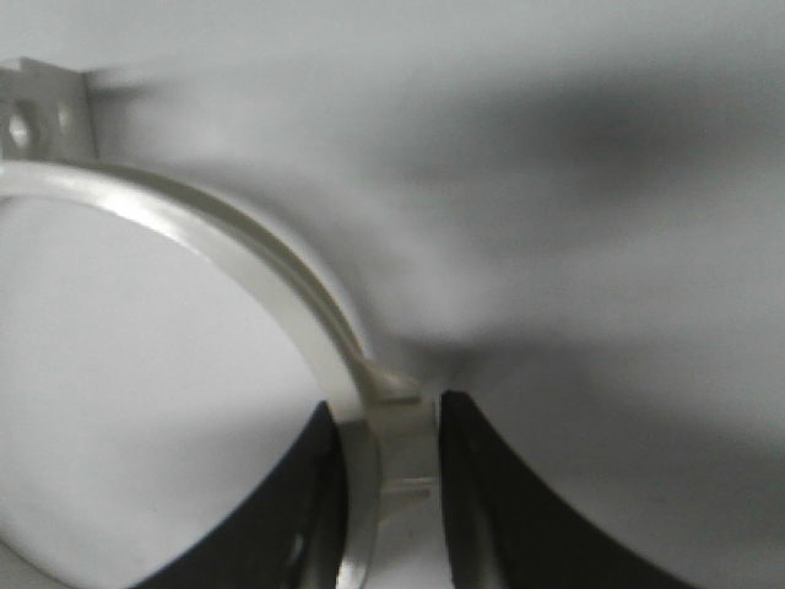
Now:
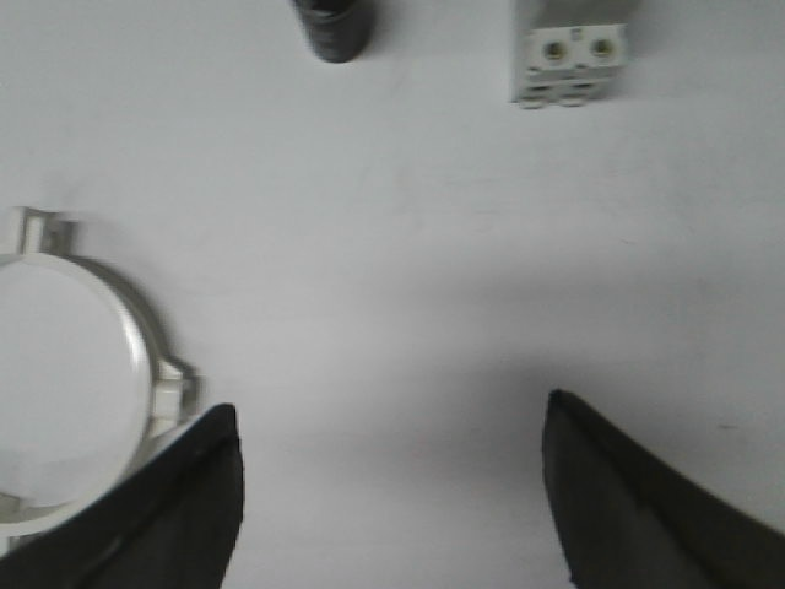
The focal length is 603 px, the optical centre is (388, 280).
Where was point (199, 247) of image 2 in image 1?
[401, 98]
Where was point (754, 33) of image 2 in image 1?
out of view
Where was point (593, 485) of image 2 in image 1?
on the gripper
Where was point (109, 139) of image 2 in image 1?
out of view
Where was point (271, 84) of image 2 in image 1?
out of view
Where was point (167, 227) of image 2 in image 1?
[327, 65]
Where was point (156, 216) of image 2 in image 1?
[300, 43]
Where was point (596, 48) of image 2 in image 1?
out of view
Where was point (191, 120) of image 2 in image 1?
out of view
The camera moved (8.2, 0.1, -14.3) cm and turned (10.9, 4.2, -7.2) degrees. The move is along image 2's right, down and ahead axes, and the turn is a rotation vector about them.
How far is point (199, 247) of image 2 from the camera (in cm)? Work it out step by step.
Same point in image 1: (401, 98)
Lens distortion: small
Without the rotation = (401, 98) rotated by (-10.9, -4.2, 7.2) degrees = (372, 218)
Shift in x = 372 - 199 = 173 px
Pixels from centre = 372 - 388 = -16 px
Depth = (focal length · move right - pixels from centre · move ahead) / shift = (603 · 8.2 - (-16) · (-14.3)) / 173 = (4944.6 - 228.8) / 173 = 4715.8 / 173 = 27.3 cm
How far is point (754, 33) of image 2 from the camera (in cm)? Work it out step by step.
Same point in image 1: out of view, so can't triangulate
Estimated depth ≈ 27.2 cm
